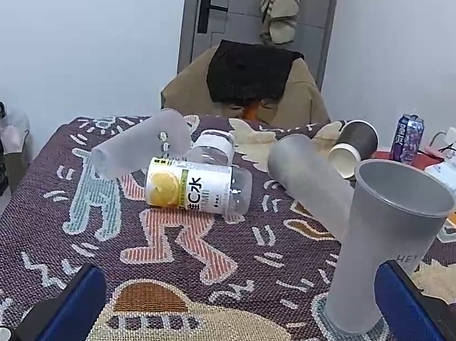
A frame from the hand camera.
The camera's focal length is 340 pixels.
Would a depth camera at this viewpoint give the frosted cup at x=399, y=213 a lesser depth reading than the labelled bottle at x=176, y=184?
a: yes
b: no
a
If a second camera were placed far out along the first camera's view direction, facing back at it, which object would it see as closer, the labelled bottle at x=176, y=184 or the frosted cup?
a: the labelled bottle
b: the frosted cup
a
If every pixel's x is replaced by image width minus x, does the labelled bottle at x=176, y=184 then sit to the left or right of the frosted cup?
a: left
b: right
b
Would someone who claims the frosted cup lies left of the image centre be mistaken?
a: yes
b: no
a
